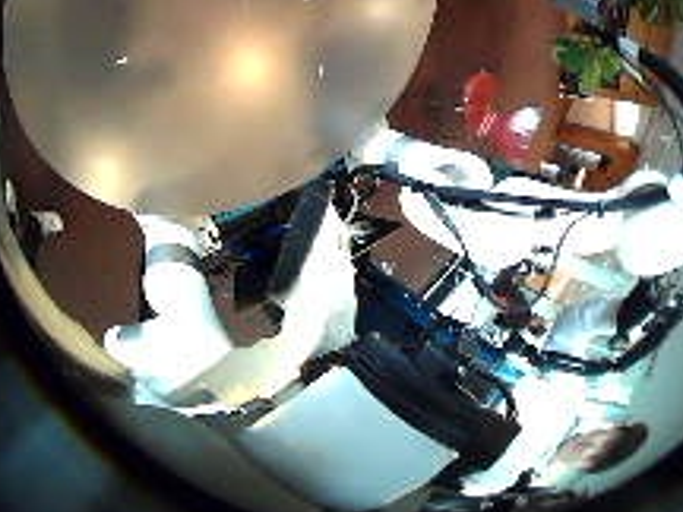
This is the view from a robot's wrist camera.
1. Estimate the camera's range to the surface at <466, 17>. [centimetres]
100.7 cm
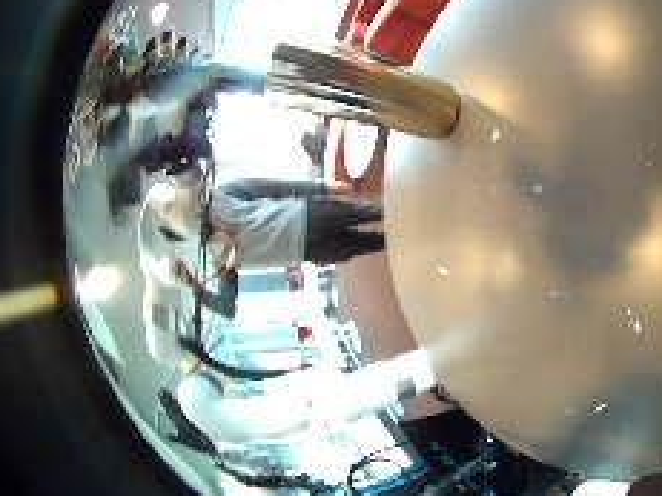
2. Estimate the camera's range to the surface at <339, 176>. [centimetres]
274.3 cm
